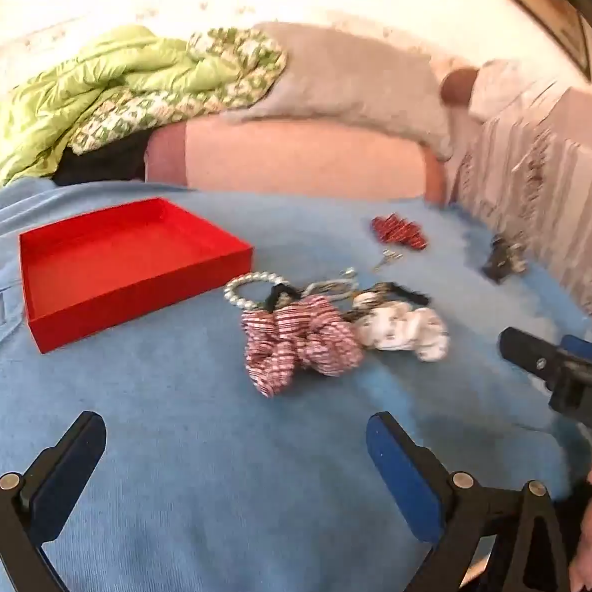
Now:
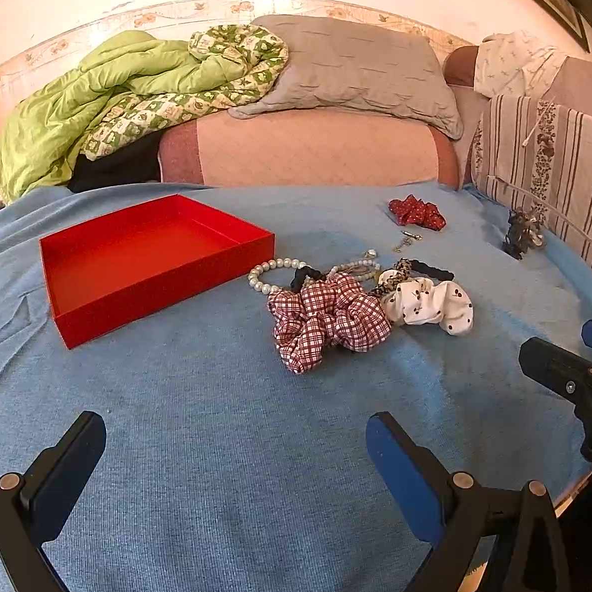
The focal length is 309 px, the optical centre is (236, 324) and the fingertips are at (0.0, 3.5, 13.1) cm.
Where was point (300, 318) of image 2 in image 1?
[272, 339]
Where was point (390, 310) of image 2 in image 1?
[364, 334]
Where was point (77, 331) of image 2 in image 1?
[51, 335]
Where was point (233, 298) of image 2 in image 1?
[208, 311]
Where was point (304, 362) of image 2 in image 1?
[273, 385]
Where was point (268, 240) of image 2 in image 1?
[246, 253]
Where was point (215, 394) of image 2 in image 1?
[184, 410]
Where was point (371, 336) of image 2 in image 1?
[342, 362]
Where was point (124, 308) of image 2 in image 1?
[99, 314]
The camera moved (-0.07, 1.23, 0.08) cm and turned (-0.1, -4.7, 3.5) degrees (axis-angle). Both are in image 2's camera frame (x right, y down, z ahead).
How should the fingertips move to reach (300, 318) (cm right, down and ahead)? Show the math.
In image 1: (272, 339)
Lens distortion: small
Corrected for the turn = (272, 339) rotated by (0.1, 4.7, -3.5) degrees = (299, 336)
Shift in y = 336 - 318 = 18 px
Pixels from centre = 336 - 324 = 12 px
Depth = (focal length * move down - pixels from centre * move ahead) / shift = (309 * 1.23 - 12 * 0.08) / 18 = (380.07 - 0.96) / 18 = 379.11 / 18 = 21.1 cm
Right of the camera = (x - centre x) * depth / focal length = (300 - 236) * 21.1 / 309 = 4.4 cm
Down from the camera = (y - centre y) * depth / focal length = (318 - 324) * 21.1 / 309 = -0.4 cm
From the fingertips = (right, down, depth) - fingertips = (4.4, -0.4, 21.1) - (0.0, 3.5, 13.1) = (4.4, -3.9, 8.0) cm
Between the fingers? no
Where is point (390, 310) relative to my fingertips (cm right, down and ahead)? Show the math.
In image 1: (364, 334)
Lens distortion: too large to triangulate
Estimated depth ~ 23.3 cm
Right of the camera ~ 12.8 cm
Down from the camera ~ -1.2 cm
From the fingertips = (right, down, depth) - fingertips = (12.8, -1.2, 23.3) - (0.0, 3.5, 13.1) = (12.8, -4.7, 10.2) cm
Between the fingers? no
